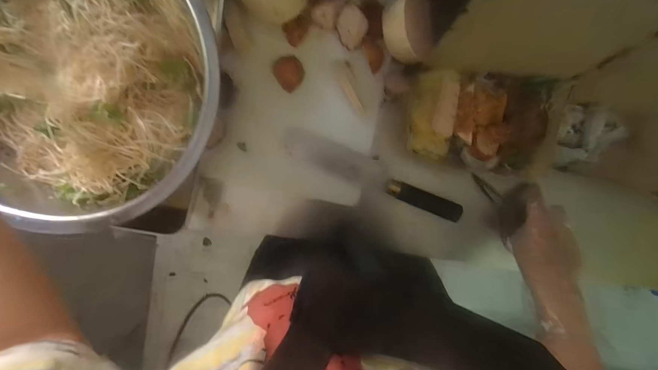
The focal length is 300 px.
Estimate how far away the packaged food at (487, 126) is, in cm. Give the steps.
Endpoints: (409, 99), (567, 114)
Actual size ≈ 23.8 cm
Size in pixels = √((567 − 409)² + (114 − 99)²) = 159 px
Depth = focal length × actual size / size in pixels = 300 × 23.8 / 159 = 44.9 cm
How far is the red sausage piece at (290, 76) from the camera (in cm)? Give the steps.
Endpoints: (278, 58), (298, 86)
Actual size ≈ 5.0 cm
Size in pixels = √((298 − 278)² + (86 − 58)²) = 34 px
Depth = focal length × actual size / size in pixels = 300 × 5.0 / 34 = 44.1 cm
